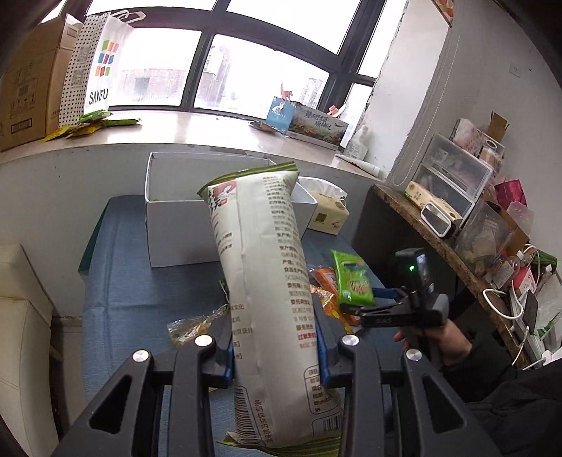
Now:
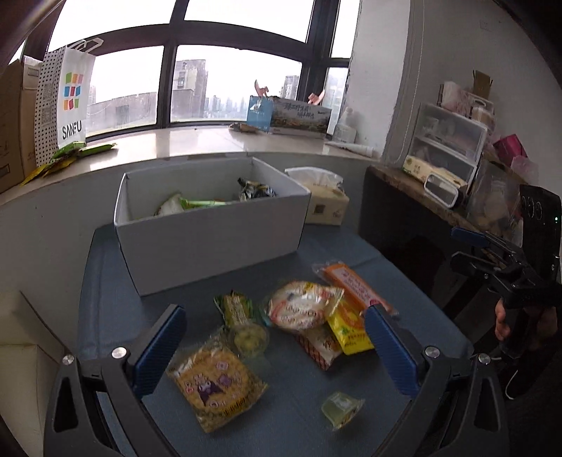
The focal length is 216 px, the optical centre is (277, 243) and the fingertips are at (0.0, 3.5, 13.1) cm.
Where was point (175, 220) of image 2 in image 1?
[200, 207]
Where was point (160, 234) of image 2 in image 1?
[185, 217]
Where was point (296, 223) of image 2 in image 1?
[300, 228]
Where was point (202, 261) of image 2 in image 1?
[214, 245]
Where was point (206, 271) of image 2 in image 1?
[215, 255]
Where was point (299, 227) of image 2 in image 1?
[301, 231]
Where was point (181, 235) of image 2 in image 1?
[203, 221]
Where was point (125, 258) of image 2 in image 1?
[148, 232]
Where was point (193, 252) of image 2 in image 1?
[209, 237]
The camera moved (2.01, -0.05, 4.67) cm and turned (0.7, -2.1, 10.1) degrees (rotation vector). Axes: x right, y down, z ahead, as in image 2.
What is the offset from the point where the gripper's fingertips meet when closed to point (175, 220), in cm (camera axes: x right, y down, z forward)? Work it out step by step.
Match in image 1: (200, 207)
Lens distortion: too large to triangulate
Depth by eye ≈ 23.4 cm
Right of the camera ≈ -12.1 cm
Down from the camera ≈ -2.7 cm
Offset = (right, down, depth) - fingertips = (-12.1, -2.7, 23.4) - (0.0, 3.5, 13.1) = (-12.1, -6.2, 10.3) cm
Would closing now pinch that exact spot? no
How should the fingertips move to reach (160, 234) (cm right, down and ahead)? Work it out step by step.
Match in image 1: (185, 217)
Lens distortion: too large to triangulate
Depth by eye ≈ 23.2 cm
Right of the camera ≈ -14.0 cm
Down from the camera ≈ -1.1 cm
Offset = (right, down, depth) - fingertips = (-14.0, -1.1, 23.2) - (0.0, 3.5, 13.1) = (-14.0, -4.6, 10.1) cm
Would closing now pinch that exact spot? no
